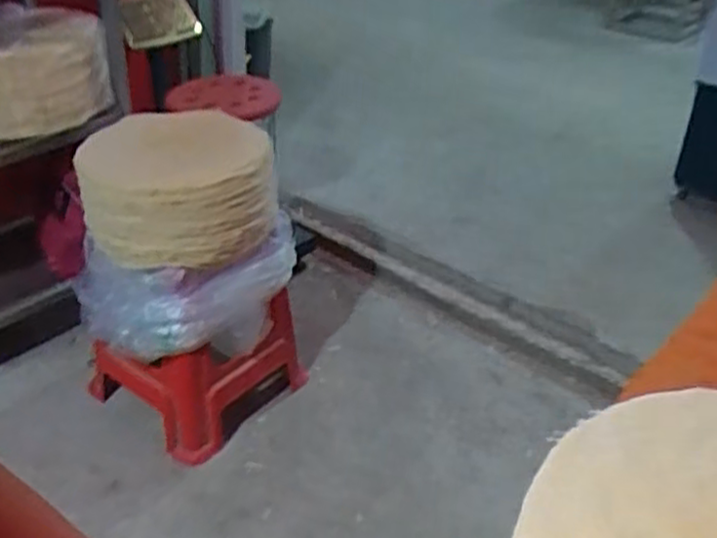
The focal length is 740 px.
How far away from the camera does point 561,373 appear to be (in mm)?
1915

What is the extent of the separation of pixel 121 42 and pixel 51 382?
0.87 metres

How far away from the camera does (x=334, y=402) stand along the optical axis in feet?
6.27

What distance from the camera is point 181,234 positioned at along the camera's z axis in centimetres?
144.3

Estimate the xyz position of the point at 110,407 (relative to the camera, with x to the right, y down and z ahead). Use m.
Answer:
(-0.609, 0.340, 1.827)

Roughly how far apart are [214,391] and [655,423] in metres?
1.29

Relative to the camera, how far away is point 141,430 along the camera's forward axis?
1.79 meters

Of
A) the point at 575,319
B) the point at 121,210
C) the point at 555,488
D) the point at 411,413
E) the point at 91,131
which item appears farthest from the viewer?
the point at 575,319

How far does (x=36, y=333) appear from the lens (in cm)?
190.7

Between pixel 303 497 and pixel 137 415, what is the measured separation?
0.48 meters

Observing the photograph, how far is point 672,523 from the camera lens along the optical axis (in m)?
0.49

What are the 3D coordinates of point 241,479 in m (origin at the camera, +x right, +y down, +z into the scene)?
(-0.262, 0.471, 1.663)

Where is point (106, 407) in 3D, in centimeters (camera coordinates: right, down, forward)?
(-61.8, 34.0, 182.6)

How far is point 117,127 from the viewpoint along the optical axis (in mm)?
1628

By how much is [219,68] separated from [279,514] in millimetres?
1411

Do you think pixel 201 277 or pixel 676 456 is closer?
pixel 676 456

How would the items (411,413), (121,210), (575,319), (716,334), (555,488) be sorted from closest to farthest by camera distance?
(555,488), (716,334), (121,210), (411,413), (575,319)

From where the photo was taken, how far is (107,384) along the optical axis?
71.37 inches

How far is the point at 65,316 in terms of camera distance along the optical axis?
188.7 centimetres

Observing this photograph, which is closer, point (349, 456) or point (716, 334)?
point (716, 334)

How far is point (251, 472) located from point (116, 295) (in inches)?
19.52

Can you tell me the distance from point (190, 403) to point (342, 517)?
421 mm

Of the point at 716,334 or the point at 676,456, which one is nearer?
the point at 676,456
